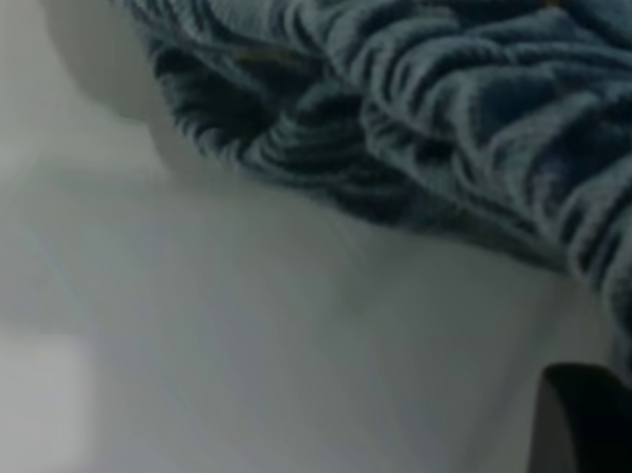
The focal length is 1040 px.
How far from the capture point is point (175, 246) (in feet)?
0.704

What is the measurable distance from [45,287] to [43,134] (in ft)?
0.103

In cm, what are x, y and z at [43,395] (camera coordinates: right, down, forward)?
(-5.4, 3.2, 20.8)

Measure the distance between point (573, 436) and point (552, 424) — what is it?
1.1 centimetres

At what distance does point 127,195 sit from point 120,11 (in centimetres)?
3.9

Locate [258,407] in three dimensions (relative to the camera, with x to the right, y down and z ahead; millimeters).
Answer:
(-12, 35, 215)

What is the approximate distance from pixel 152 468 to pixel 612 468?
127 mm

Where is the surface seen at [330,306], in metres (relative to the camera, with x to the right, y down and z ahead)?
(0.003, 0.015, 0.220)

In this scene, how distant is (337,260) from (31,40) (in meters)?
0.078

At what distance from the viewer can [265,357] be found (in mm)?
216

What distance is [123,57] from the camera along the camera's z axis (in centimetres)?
21.5

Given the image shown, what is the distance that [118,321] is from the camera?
211 millimetres

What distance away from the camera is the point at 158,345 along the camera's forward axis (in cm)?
21.2

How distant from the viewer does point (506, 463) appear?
0.735ft

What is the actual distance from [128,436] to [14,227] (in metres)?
0.048

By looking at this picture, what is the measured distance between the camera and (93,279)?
21.1 centimetres

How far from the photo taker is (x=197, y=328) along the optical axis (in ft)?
0.703

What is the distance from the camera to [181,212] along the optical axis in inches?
8.47
